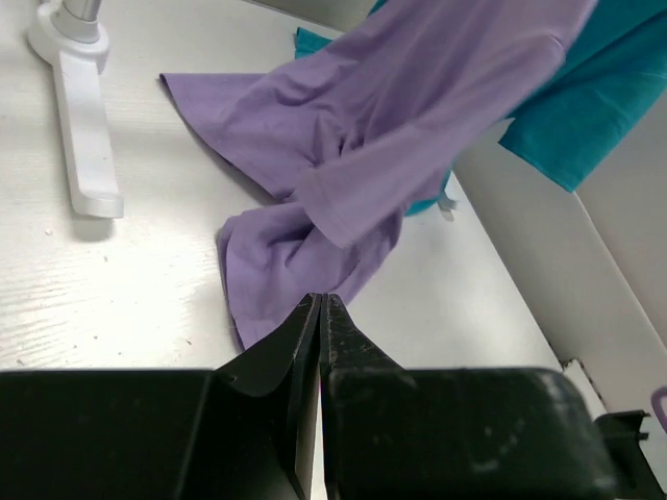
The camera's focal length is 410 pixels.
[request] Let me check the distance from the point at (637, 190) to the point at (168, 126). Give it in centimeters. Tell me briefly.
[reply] About 67 centimetres.
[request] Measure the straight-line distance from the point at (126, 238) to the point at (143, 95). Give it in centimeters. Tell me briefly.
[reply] Roughly 16 centimetres.
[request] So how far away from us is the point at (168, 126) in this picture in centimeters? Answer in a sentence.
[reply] It's roughly 40 centimetres from the lens.
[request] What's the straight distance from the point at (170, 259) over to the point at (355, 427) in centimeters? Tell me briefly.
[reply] approx 34 centimetres
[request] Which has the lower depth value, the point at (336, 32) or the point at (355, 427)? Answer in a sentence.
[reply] The point at (355, 427) sits closer.
